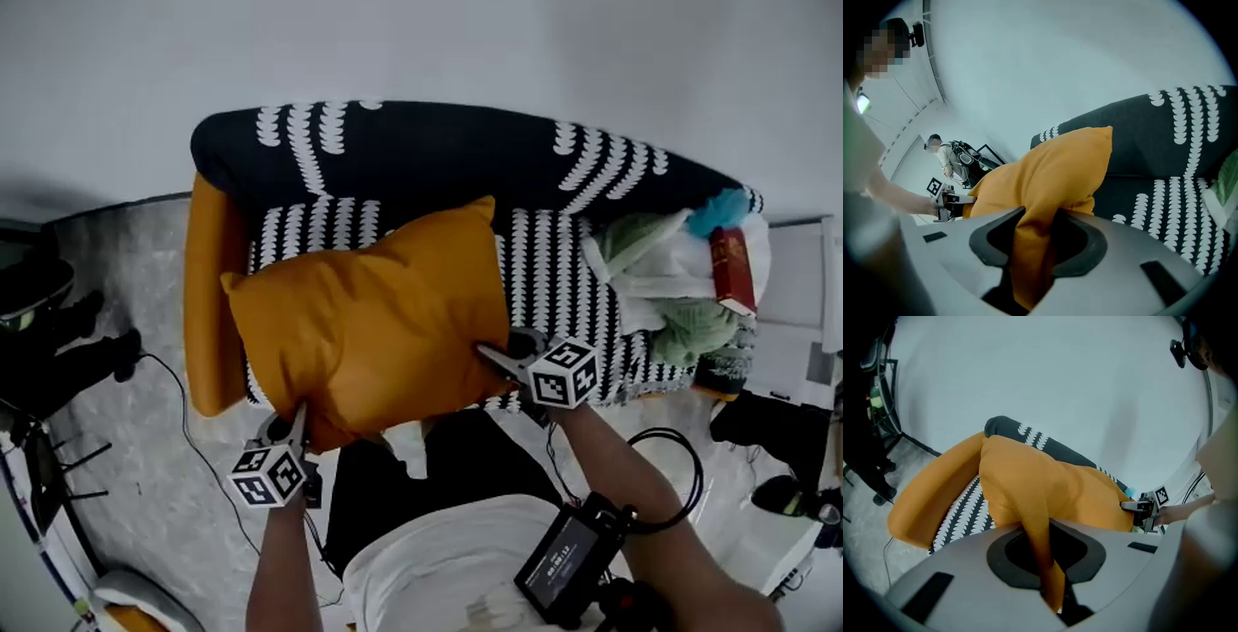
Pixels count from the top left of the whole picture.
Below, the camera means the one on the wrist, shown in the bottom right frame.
<question>What distance is point (1040,443) from the camera at?</question>
<answer>52.1 cm.</answer>
<question>Give me the range from the camera to point (1121,475).</question>
<answer>69.8 cm.</answer>
<question>What's the depth of point (1051,404) in this frame?</question>
<answer>43.8 cm.</answer>
<question>Determine whether point (1115,412) is positioned farther from the camera than point (1120,468).</question>
<answer>No.</answer>
<question>Depth estimate for point (1030,393), please.</question>
<answer>40.5 cm.</answer>
<question>How far from the camera would you say point (967,456) is?</question>
<answer>33.0 cm.</answer>
<question>How far is it from point (1051,404) over to point (1120,468)?</question>
<answer>74.0 cm.</answer>
